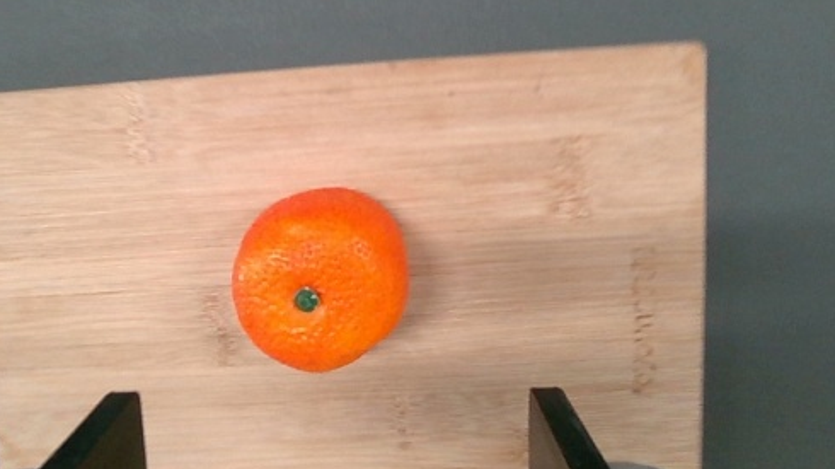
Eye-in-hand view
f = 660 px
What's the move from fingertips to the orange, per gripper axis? Left: 1.1 cm; up: 2.2 cm; forward: 7.5 cm
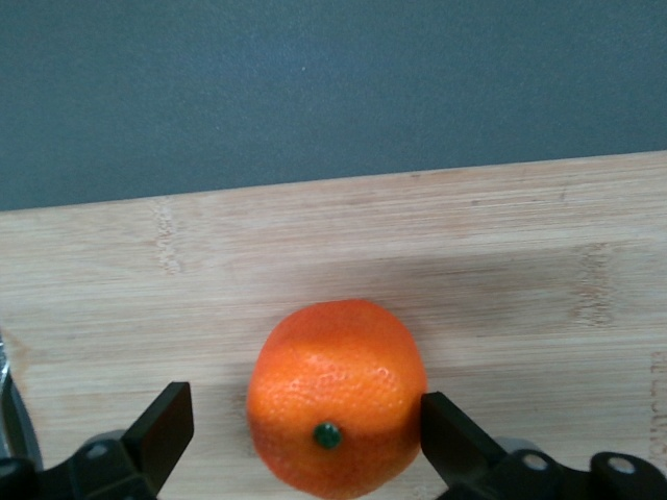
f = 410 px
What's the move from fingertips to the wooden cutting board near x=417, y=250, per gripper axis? Right: 4.5 cm; up: 6.3 cm; forward: 1.5 cm
